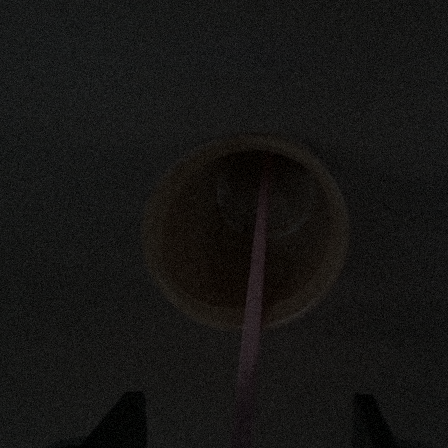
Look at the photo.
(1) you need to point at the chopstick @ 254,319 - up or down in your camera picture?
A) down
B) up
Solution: B) up
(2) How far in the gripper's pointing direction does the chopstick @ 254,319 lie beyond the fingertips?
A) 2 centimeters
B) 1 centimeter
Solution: B) 1 centimeter
